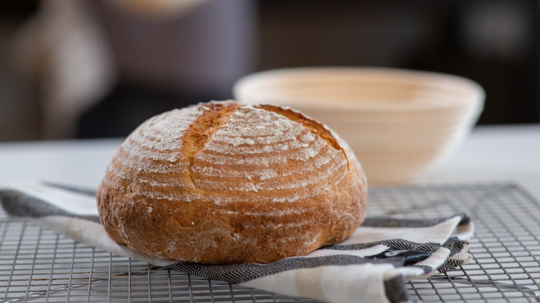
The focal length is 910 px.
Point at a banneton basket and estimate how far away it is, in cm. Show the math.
Position in the image: (376, 113)
Edges: (235, 84), (470, 129)
Apparent size = sqrt((470 - 235)^2 + (129 - 84)^2) = 239 px
True size: about 22.0 cm
Distance = focal length * true size / apparent size = 910 * 22.0 / 239 = 83.8 cm
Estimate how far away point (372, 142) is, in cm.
81.2
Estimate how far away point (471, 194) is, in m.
0.78
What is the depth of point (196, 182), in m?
0.60
